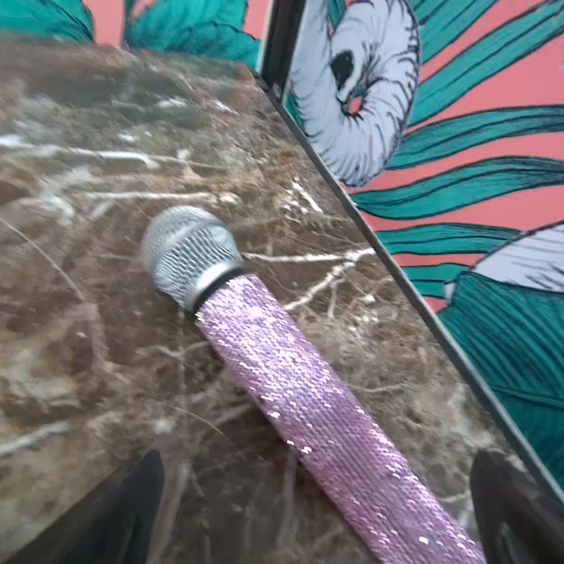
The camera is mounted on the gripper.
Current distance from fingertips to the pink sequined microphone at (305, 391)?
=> 4.7 centimeters
